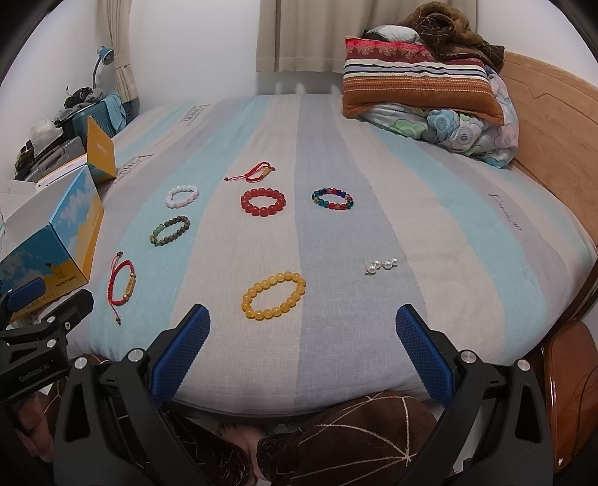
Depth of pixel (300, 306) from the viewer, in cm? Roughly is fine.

Around 24 cm

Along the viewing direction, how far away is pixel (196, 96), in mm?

Around 1043 mm

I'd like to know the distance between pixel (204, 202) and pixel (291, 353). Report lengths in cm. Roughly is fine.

Around 29 cm

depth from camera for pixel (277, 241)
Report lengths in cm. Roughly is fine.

Around 31 cm

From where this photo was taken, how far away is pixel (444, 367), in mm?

Around 61 mm

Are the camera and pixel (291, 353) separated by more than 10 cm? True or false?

True

